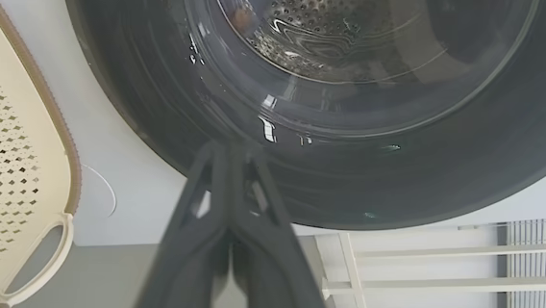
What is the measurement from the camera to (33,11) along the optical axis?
1.378 feet

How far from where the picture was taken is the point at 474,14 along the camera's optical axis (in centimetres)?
38.7

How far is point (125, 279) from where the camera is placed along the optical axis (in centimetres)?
79.7

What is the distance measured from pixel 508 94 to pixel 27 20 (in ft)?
1.446

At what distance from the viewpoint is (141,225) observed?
602mm

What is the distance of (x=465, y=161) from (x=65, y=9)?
38.9 cm

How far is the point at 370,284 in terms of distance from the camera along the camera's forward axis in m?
1.538

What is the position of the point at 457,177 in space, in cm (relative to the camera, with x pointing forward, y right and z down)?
(43.1, 16.1, 1.9)

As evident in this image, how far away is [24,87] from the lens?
45.1cm

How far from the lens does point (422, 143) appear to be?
0.431 m

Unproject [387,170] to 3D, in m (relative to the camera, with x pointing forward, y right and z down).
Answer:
(0.443, 0.104, 0.014)

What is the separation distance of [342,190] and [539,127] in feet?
0.568

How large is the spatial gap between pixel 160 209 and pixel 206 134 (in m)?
0.179

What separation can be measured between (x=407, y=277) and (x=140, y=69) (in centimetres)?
129.9

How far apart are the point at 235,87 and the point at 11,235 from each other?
0.266 metres

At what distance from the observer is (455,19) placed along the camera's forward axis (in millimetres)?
397

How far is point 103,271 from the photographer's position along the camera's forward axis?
0.743 m

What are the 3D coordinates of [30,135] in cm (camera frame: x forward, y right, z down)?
(48.1, -25.5, -1.8)
